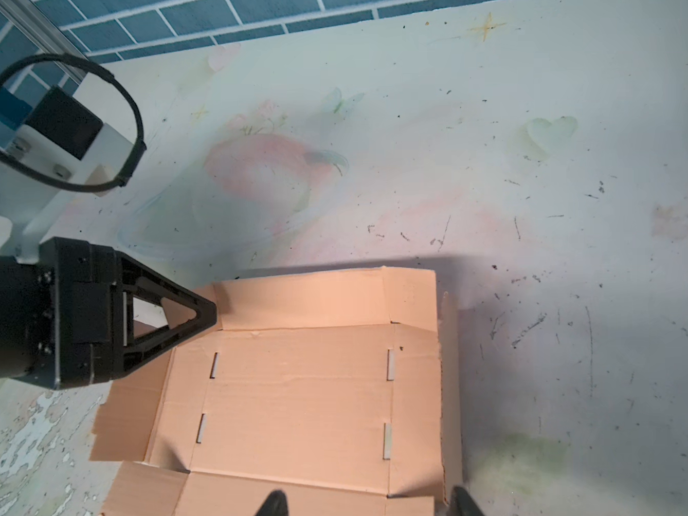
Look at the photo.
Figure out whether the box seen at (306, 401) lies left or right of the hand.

left

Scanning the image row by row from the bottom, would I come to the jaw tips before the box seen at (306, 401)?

yes

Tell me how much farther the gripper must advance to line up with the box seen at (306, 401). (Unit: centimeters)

13.0

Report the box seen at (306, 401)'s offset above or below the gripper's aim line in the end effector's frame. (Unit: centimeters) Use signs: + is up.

-7.9

